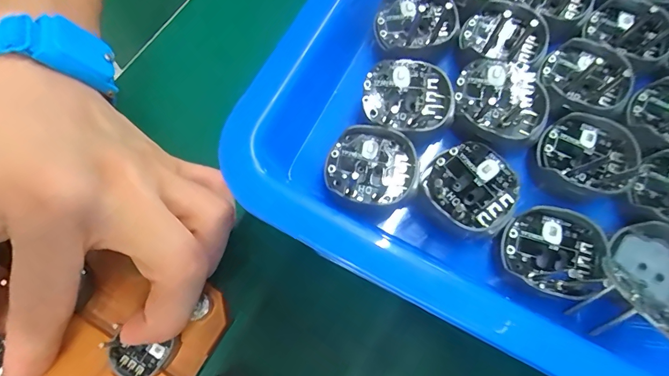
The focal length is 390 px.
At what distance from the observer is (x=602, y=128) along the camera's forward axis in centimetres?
12.2

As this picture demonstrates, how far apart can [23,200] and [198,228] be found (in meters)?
0.061

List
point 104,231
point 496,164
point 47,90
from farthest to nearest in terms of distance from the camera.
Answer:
point 47,90 → point 104,231 → point 496,164

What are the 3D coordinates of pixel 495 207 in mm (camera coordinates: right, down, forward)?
(47, 5, 113)

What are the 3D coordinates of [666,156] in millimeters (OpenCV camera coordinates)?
(104, -10, 121)

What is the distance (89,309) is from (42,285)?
0.151 ft

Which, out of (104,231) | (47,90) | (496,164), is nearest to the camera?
(496,164)

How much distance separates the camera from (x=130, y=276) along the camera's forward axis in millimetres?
188

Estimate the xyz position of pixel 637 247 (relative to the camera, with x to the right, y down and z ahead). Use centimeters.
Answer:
(9.3, 1.8, 11.9)

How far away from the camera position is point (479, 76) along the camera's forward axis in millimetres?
125

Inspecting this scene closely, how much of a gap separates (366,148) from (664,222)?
8.9 cm

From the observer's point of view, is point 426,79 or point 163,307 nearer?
point 426,79

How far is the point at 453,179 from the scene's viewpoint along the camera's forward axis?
117 mm

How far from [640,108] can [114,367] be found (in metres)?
0.228

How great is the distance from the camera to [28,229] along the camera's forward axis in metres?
0.143

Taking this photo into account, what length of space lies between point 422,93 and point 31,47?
0.174m

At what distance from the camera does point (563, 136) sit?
0.123 metres

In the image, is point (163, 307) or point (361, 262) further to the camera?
point (163, 307)

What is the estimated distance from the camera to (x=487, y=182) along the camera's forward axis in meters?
0.114

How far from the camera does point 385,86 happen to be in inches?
4.91

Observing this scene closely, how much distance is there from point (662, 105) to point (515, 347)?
9.3cm

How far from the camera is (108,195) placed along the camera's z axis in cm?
15.4
